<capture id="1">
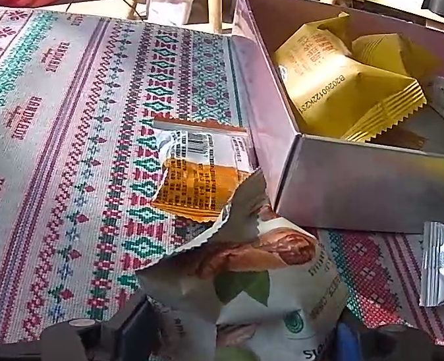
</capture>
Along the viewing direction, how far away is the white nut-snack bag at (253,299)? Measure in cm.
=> 12.1 cm.
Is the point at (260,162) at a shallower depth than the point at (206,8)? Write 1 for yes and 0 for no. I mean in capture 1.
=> 1
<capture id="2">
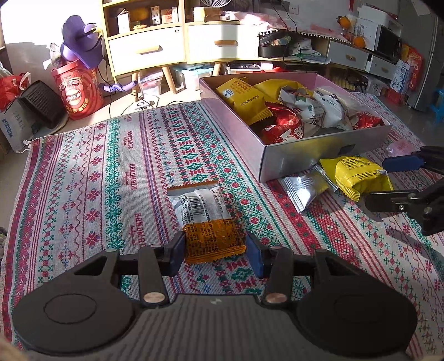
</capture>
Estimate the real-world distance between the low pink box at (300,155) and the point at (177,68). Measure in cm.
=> 107.4 cm.
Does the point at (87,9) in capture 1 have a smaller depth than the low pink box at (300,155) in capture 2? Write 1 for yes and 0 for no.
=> 0
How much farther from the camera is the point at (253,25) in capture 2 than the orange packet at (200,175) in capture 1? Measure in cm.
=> 60.1 cm.
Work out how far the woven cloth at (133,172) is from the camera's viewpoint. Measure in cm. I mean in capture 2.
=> 21.4 cm.
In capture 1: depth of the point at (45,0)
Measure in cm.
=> 115.2 cm.
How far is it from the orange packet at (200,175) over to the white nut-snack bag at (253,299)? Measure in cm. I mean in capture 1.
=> 10.1 cm.
